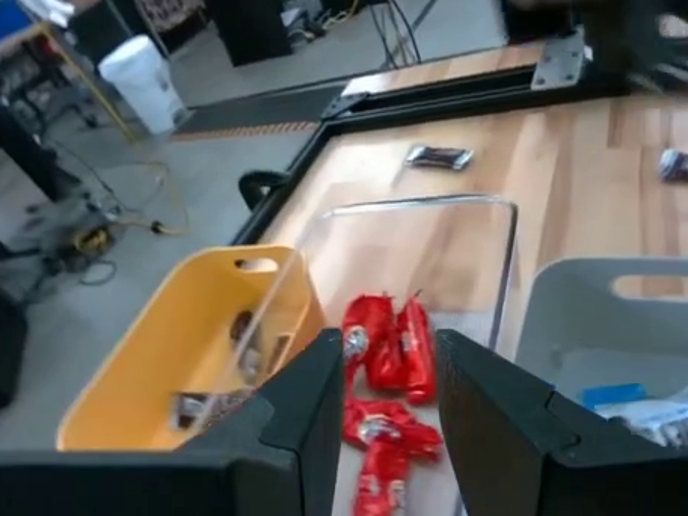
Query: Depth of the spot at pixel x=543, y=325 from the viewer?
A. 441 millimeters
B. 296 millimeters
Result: B
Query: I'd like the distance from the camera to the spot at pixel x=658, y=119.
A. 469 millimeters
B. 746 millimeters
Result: A
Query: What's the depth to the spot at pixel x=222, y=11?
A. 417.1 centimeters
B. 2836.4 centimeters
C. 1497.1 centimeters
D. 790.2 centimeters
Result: A
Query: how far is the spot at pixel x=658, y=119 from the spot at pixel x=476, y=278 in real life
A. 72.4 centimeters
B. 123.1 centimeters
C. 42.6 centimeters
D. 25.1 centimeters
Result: D
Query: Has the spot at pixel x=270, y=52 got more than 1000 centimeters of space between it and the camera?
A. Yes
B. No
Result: B
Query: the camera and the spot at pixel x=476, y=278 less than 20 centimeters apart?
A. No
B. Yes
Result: A
